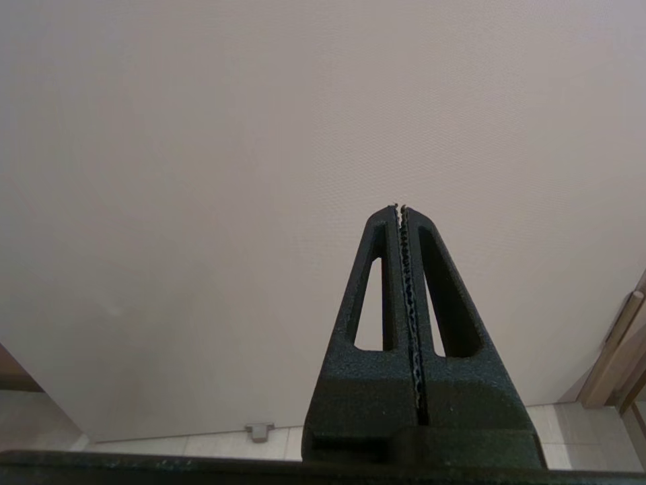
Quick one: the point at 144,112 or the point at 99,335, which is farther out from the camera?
the point at 99,335
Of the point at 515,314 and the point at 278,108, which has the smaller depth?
the point at 278,108
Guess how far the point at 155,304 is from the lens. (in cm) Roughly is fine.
~51 cm
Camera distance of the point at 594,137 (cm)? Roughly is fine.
~37 cm
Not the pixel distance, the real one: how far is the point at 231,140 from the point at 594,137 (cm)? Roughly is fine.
~32 cm
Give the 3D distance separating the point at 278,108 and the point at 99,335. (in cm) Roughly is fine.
~38 cm
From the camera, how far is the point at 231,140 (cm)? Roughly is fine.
~37 cm
